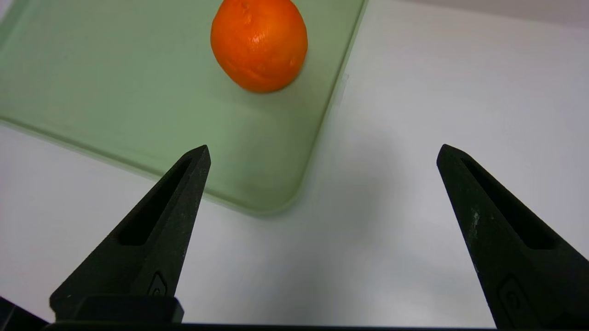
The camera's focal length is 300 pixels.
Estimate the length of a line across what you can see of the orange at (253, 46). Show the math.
Real span ≈ 7.1 cm
Opposite edges: (211, 46), (307, 46)
Span in pixels = 307 - 211 = 96 px
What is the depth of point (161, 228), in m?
0.078
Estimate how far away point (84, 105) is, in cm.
29.5
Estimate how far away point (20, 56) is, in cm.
32.4
